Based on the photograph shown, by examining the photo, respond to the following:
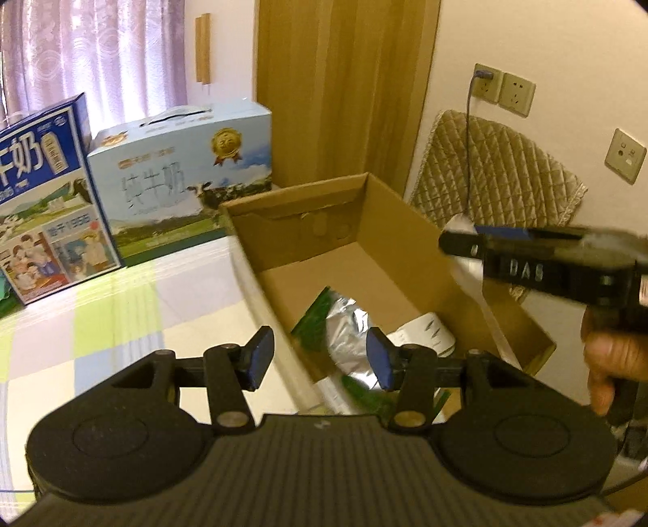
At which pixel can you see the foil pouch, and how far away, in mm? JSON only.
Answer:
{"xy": [348, 328], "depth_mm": 300}

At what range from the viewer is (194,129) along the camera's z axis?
35.0cm

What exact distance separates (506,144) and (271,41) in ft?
1.732

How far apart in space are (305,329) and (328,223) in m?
0.169

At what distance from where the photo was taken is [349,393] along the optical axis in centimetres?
24.7

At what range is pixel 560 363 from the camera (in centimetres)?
59.3

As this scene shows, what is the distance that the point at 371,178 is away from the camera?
406mm

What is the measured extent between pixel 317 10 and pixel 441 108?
43.3 centimetres

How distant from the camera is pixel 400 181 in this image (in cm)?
89.0

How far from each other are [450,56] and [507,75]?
0.565 ft

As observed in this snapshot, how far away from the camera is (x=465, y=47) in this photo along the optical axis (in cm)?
55.6

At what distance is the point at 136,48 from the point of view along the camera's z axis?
30.95 inches

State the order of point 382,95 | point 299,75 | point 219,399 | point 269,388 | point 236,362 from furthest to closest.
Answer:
point 382,95 > point 299,75 > point 269,388 > point 236,362 > point 219,399

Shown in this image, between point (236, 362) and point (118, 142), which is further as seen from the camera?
point (118, 142)

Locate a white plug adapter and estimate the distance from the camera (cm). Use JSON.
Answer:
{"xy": [425, 333], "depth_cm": 33.3}

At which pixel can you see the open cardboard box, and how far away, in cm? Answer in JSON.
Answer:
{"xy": [405, 227], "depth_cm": 37.5}

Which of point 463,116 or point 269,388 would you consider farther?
point 463,116

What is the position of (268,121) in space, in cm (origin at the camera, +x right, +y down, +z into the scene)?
(-7.7, -19.9, 40.0)

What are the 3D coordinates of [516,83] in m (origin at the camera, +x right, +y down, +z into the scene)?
(0.438, -0.398, 0.494)

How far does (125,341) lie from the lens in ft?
1.051

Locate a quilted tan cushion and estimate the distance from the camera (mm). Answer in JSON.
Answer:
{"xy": [498, 178], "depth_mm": 582}

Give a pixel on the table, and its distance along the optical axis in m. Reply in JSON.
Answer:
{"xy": [122, 308], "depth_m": 0.357}
